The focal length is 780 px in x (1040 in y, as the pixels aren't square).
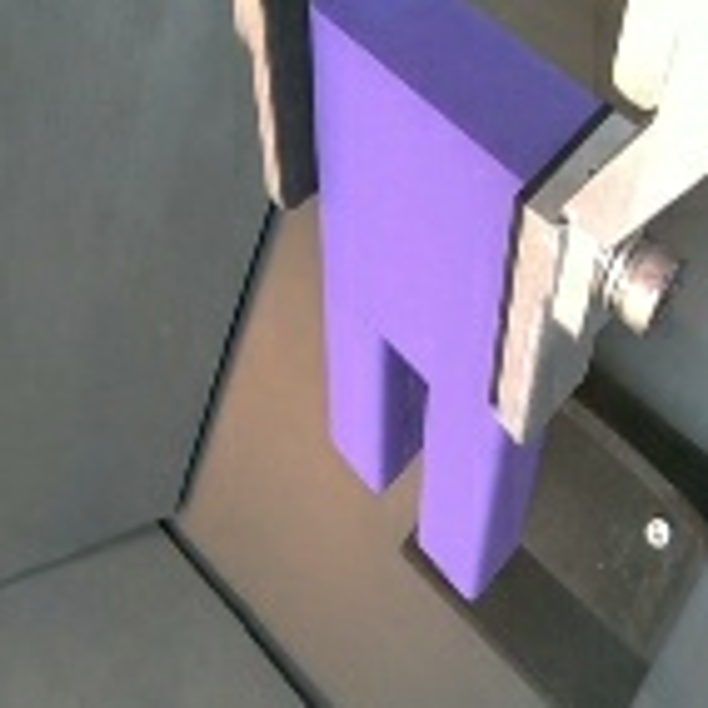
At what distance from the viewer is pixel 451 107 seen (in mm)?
120

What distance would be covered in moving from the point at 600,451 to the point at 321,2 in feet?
0.869

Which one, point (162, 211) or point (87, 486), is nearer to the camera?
point (162, 211)

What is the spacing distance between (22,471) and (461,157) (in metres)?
0.445

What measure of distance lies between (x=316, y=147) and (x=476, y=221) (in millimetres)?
43

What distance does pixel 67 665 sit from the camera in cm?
49.3

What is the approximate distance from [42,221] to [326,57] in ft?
1.138

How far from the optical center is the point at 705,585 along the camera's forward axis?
1.126 ft

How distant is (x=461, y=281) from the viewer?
13.2cm

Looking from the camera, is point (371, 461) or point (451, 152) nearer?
point (451, 152)

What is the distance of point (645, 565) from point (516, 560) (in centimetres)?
6.1

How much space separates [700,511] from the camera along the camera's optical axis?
285 mm

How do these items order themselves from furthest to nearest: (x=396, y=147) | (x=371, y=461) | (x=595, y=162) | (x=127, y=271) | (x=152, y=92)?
(x=127, y=271), (x=152, y=92), (x=371, y=461), (x=396, y=147), (x=595, y=162)

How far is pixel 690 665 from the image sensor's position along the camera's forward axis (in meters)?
0.349

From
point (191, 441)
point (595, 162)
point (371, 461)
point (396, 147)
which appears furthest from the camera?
point (191, 441)

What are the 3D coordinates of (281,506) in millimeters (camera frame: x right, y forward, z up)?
(-44, 474, -70)

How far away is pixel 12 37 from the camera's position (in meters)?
0.406

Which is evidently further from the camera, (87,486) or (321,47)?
(87,486)

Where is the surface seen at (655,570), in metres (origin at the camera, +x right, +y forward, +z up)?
(0.138, 0.348, -0.075)

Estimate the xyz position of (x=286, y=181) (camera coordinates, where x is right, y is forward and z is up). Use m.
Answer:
(-0.013, 0.155, 0.025)

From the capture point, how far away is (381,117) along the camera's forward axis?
13.2cm

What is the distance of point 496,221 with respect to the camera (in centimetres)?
11.9

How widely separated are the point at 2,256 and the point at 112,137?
0.083 m
